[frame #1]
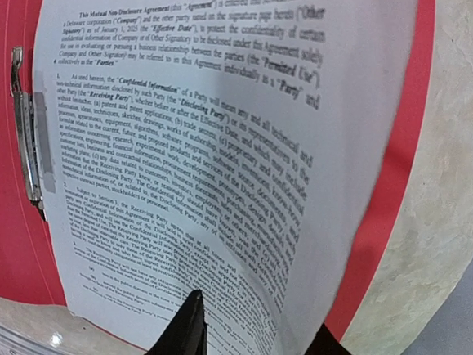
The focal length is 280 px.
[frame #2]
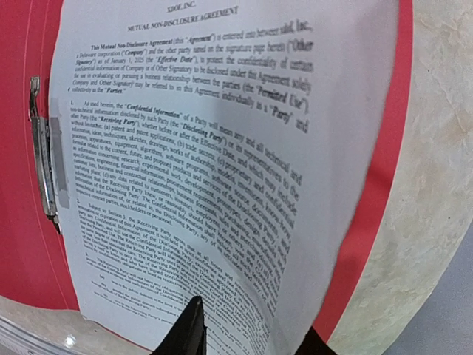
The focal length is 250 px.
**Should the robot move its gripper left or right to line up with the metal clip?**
left

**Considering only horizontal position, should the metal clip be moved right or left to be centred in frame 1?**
right

